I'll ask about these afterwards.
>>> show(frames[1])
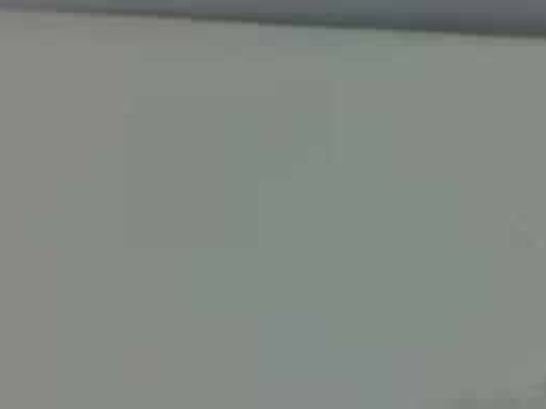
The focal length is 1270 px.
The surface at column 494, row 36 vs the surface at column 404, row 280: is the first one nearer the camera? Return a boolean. false
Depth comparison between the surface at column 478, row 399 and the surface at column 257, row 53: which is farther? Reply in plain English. My answer is the surface at column 257, row 53.
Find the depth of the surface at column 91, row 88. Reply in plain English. That's 70.6 cm.
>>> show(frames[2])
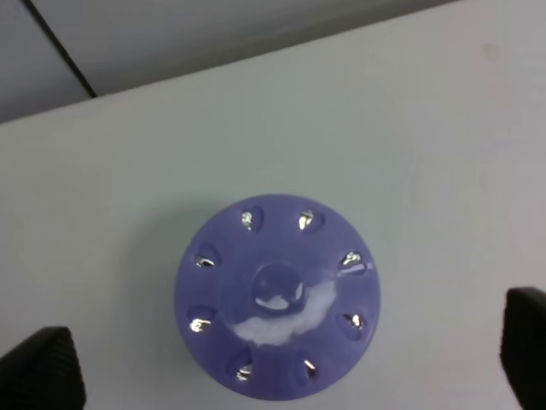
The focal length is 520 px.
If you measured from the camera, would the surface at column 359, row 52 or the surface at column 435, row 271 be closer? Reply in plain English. The surface at column 435, row 271, by the look of it.
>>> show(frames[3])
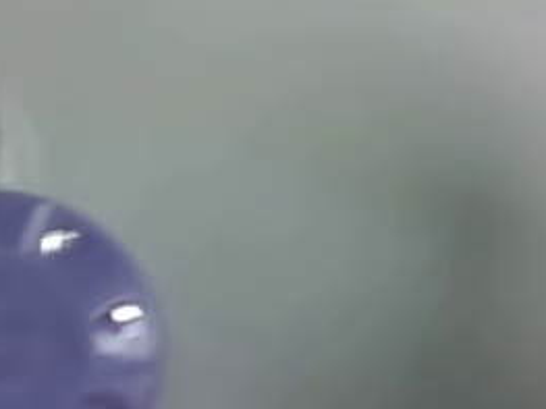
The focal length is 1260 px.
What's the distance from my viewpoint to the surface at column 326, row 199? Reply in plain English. The camera is 36.4 cm from the surface at column 326, row 199.
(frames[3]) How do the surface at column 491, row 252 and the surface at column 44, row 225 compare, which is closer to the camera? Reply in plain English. The surface at column 44, row 225 is nearer.
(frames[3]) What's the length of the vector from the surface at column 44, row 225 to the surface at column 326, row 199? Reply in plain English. Roughly 10.3 cm.
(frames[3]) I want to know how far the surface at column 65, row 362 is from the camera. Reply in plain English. The camera is 27.7 cm from the surface at column 65, row 362.
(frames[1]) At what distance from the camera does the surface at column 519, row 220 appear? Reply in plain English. Depth: 61.8 cm.
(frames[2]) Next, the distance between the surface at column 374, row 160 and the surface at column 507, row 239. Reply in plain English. ~7.3 cm
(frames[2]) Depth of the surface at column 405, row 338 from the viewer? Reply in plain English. It's roughly 23.3 cm from the lens.
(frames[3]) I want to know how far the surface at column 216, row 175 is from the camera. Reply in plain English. 35.9 cm, roughly.
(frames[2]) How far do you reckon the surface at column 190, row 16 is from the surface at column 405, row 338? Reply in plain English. I get 19.2 cm.
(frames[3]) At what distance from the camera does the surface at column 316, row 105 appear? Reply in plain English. Roughly 37.3 cm from the viewpoint.
